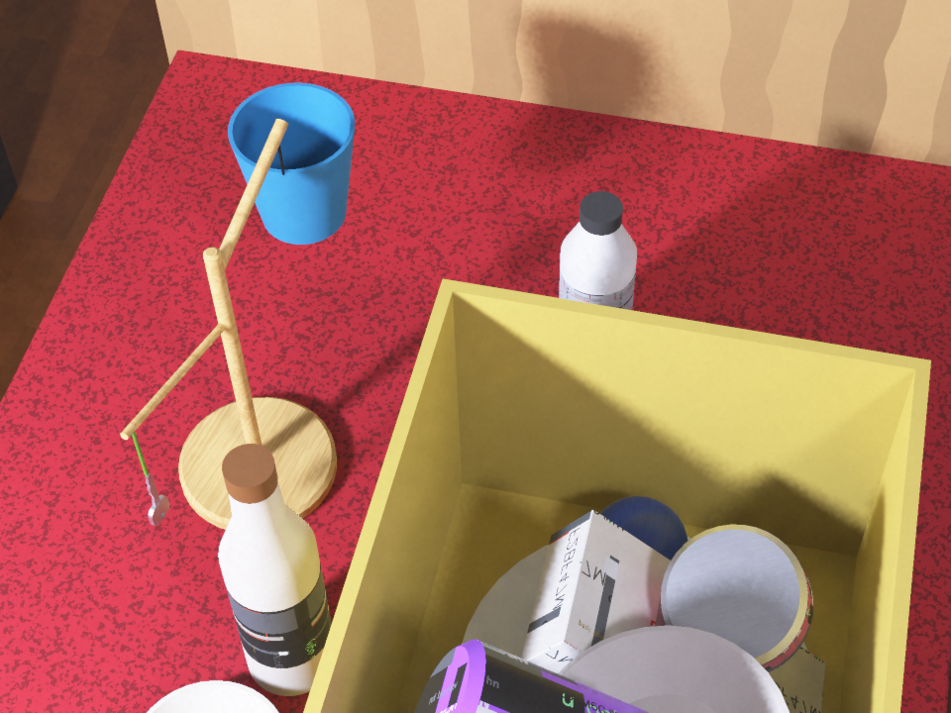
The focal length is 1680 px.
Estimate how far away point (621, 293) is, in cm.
120.5
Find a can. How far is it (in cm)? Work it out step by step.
Pixel: (740, 591)
Edge pixels: (672, 558), (810, 621)
Size in the image = √((810 − 672)² + (621 − 558)²) = 152 px
True size ≈ 8.6 cm
Distance = focal length × true size / size in the image = 1680 × 8.6 / 152 = 95.1 cm
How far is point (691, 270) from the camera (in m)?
1.33
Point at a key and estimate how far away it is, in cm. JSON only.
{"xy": [158, 503], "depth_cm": 107.7}
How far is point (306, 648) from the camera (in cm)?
107.2
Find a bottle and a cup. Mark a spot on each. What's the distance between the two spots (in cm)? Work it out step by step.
Bottle: at (271, 576), depth ≈ 99.9 cm
Cup: at (304, 144), depth ≈ 117.7 cm
Difference across the image ≈ 28.1 cm
Depth difference = 117.7 − 99.9 = 17.8 cm
Total distance = √(difference across the image² + depth difference²) = √(28.1² + 17.8²) = 33.3 cm
